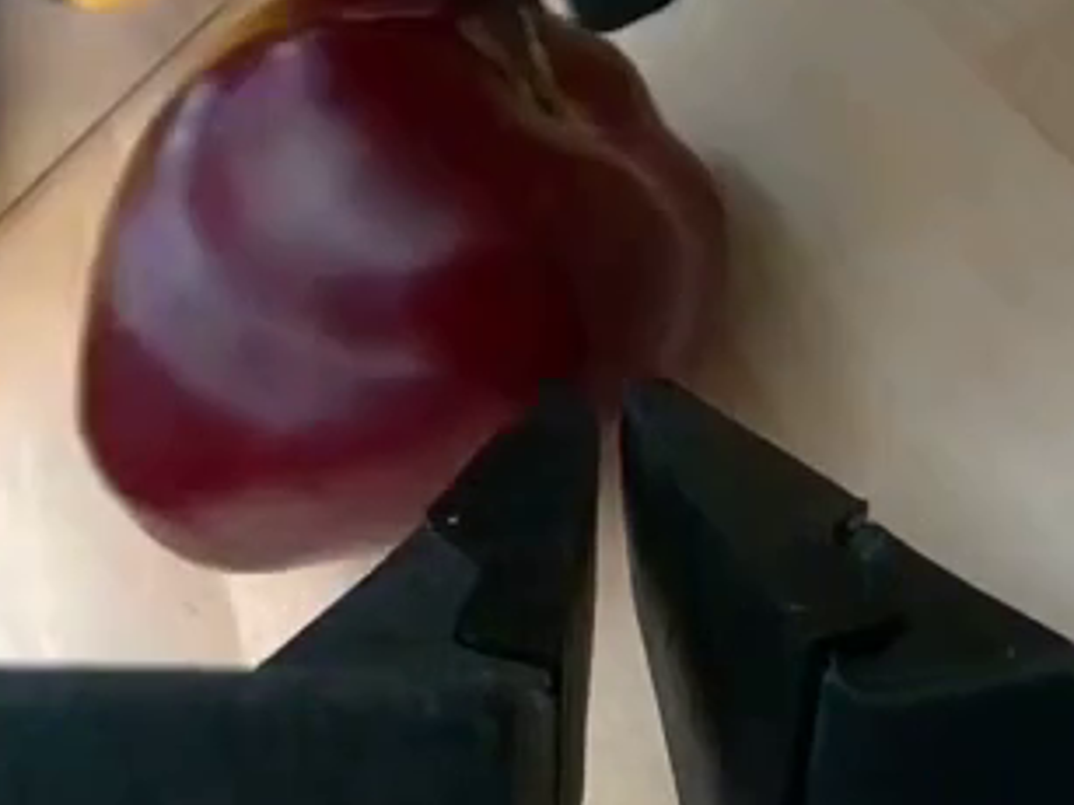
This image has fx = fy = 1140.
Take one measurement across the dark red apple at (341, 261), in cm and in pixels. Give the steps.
Physical span ≈ 7.8 cm
Endpoints: (82, 420), (638, 81)
Span in the image = √((638 − 82)² + (420 − 81)²) = 651 px
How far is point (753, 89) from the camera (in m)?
0.165
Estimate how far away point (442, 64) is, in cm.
11.7
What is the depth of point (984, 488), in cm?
12.9
